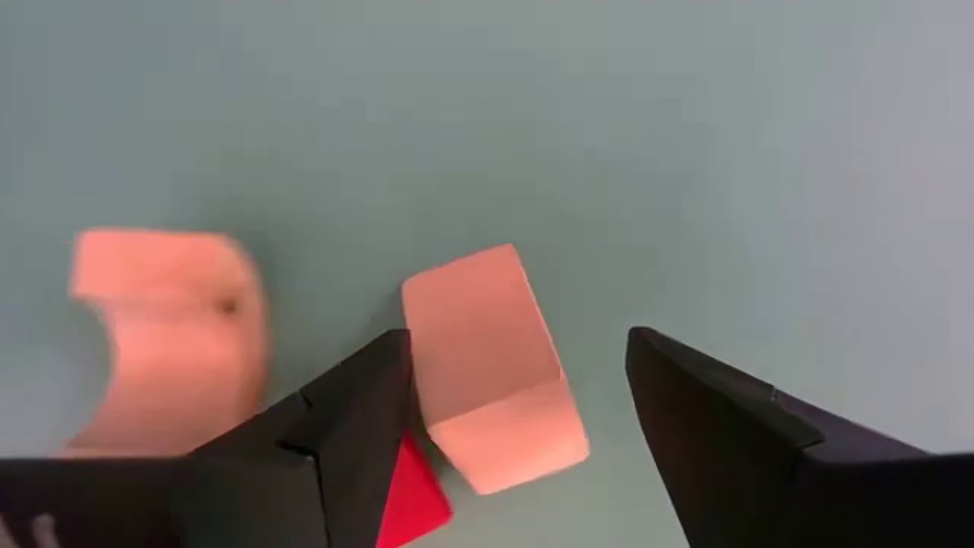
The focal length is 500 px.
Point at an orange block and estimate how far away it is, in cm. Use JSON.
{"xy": [506, 428], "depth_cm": 10.1}
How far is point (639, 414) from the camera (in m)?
0.100
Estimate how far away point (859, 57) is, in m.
0.122
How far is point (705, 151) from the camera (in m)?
0.123
